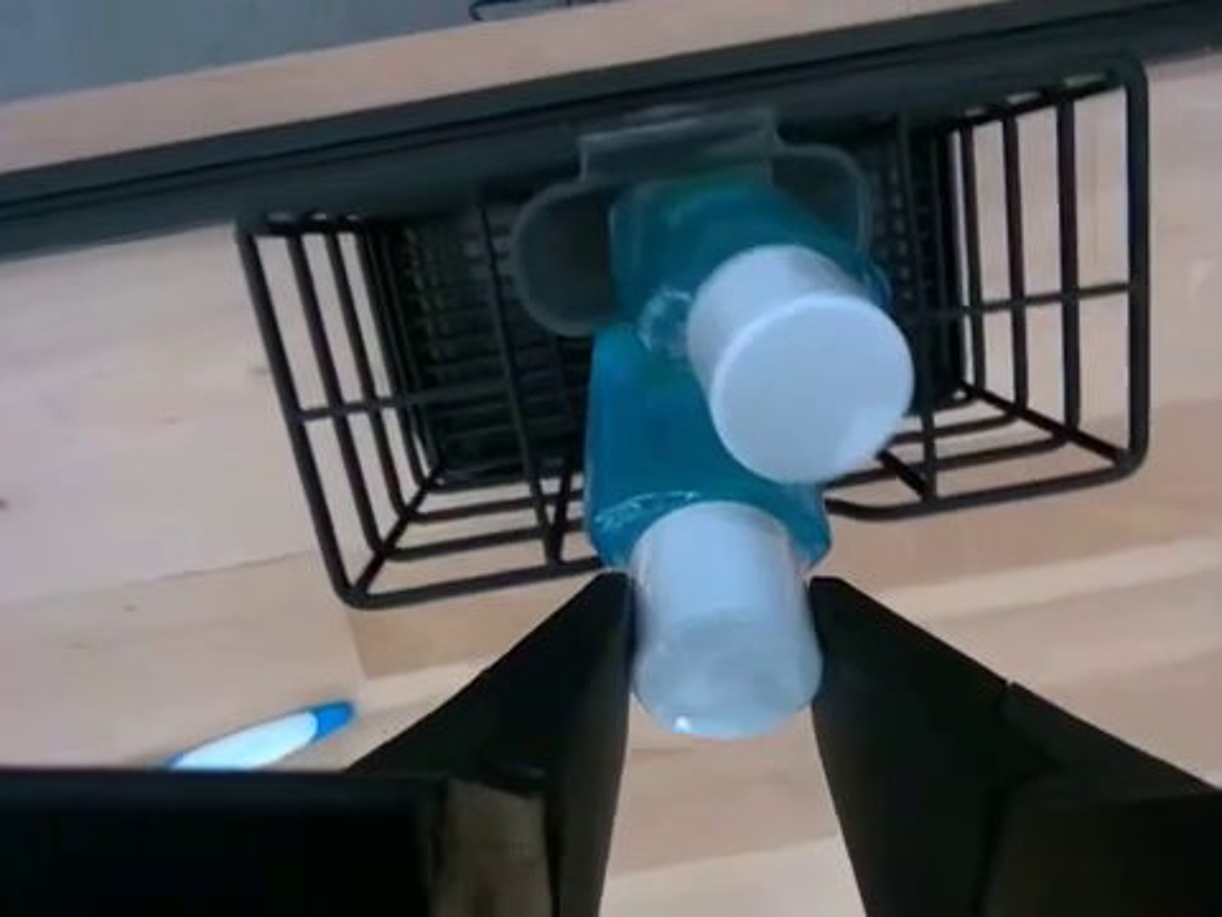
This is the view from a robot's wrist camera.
1. A scanner reads this picture one horizontal line at a time, beginning with the top line. Which of the bottle at [714, 533] or the white cap at [798, 352] does it reach first?
the white cap
2. If the picture were flipped upside down, would the white cap at [798, 352] be below the bottle at [714, 533]?
yes
